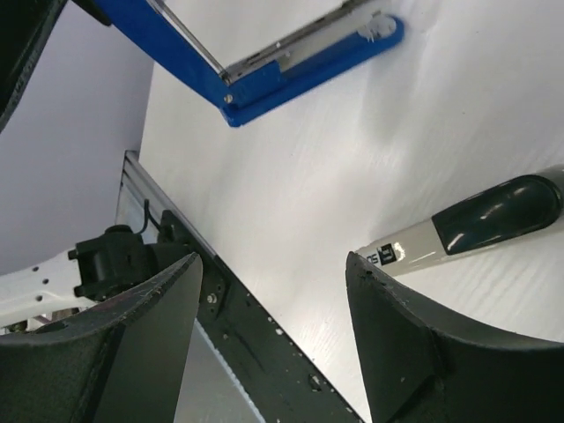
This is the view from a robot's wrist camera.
How far is the point at (27,258) from me, looking through this camera? [mm] A rough figure will do. 688
How far is the point at (379,257) from me, looking through this camera? [mm] A rough figure will do. 247
How far is the point at (283,249) from me, looking through this camera? [mm] A rough figure will do. 378
How far is the point at (474,218) from me, looking through this camera? [mm] A rough figure will do. 182
How far is the point at (248,277) from me, looking through this camera? [mm] A rough figure will do. 426
How far is the point at (92,320) from me, looking through this camera? [mm] A rough figure will do. 78
